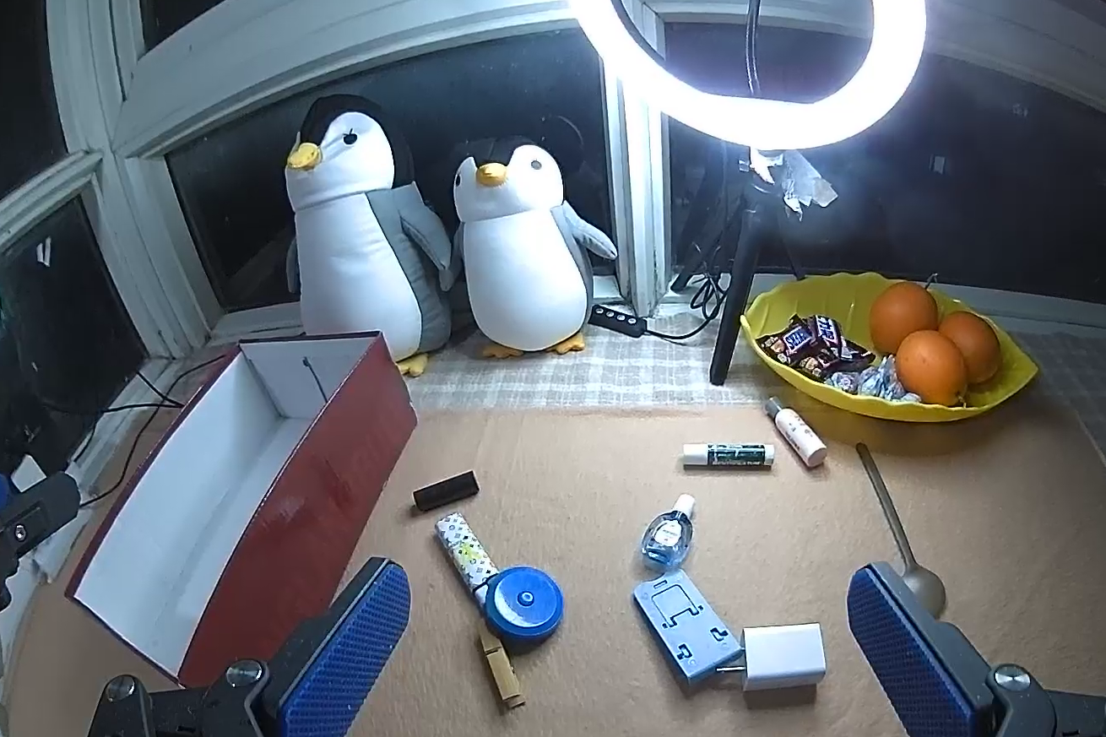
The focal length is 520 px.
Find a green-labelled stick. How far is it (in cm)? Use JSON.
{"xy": [726, 456], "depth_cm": 39.7}
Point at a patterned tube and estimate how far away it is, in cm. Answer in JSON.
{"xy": [466, 555], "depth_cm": 34.5}
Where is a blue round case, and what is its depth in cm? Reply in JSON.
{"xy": [525, 604], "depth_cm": 30.8}
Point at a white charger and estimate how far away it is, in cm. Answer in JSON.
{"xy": [781, 663], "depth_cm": 26.2}
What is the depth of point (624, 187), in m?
0.489
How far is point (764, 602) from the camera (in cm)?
31.6
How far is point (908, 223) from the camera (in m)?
0.527
